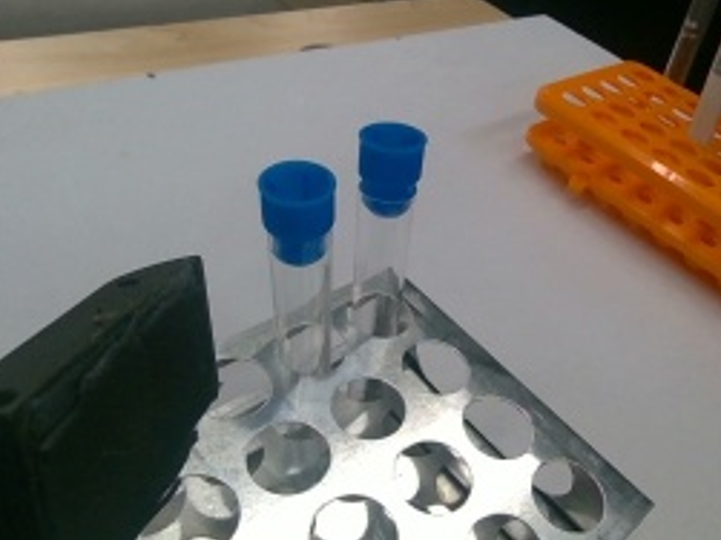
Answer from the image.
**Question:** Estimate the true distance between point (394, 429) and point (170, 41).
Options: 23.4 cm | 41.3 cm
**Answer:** 41.3 cm

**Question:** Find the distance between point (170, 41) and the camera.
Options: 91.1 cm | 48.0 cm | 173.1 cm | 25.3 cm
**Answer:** 48.0 cm

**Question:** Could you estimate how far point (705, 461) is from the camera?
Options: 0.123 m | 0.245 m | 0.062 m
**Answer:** 0.245 m

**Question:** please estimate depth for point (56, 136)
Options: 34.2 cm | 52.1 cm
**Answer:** 34.2 cm

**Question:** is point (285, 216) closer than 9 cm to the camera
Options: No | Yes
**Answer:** No

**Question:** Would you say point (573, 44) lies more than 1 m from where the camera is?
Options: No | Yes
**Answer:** No

